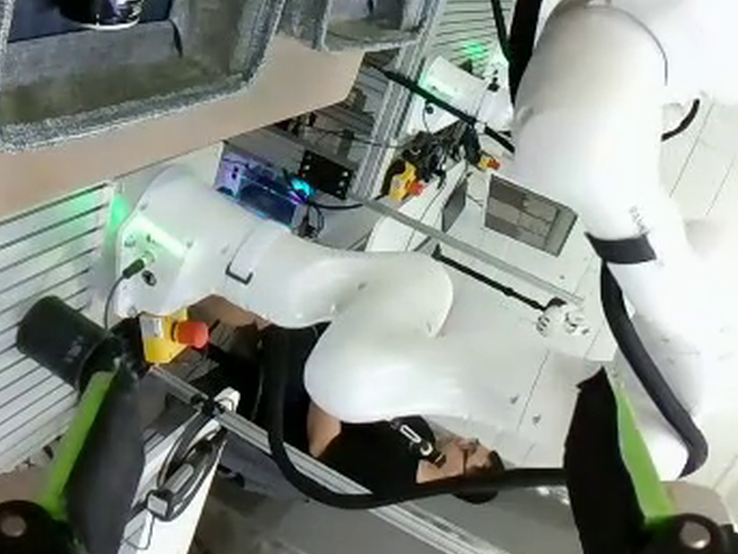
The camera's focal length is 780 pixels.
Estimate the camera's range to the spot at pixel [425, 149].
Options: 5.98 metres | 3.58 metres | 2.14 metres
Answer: 2.14 metres
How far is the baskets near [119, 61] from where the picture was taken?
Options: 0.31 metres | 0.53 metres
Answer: 0.53 metres
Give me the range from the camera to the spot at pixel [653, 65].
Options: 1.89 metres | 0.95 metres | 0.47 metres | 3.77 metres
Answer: 0.47 metres
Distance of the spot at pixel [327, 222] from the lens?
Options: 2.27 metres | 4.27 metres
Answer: 2.27 metres
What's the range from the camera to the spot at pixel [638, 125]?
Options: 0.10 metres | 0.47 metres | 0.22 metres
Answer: 0.47 metres
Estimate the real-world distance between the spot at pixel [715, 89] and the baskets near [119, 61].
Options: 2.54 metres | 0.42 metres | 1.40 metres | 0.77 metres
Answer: 0.42 metres
